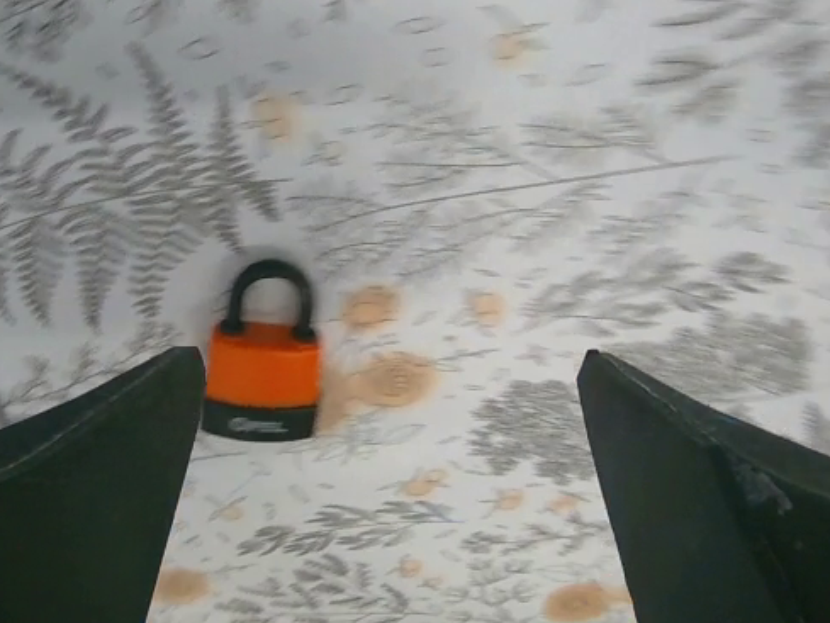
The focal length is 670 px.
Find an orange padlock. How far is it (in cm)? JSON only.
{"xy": [262, 398], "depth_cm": 24.6}
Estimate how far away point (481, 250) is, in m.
0.24
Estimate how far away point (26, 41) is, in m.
0.19
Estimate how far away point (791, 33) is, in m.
0.21
